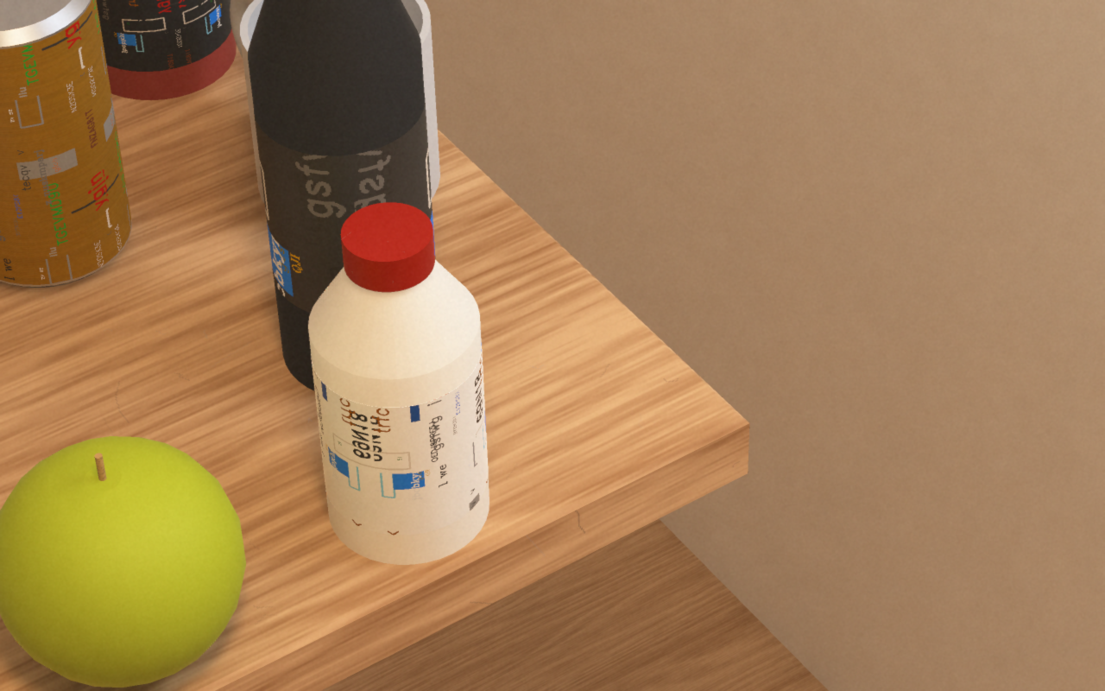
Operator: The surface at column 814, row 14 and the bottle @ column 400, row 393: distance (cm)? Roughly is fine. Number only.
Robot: 60
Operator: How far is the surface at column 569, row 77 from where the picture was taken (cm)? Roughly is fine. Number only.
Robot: 170
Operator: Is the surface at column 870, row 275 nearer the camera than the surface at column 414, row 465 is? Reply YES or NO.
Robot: NO
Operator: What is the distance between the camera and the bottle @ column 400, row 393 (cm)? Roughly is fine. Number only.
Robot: 89
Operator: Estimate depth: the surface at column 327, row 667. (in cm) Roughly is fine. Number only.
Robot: 94
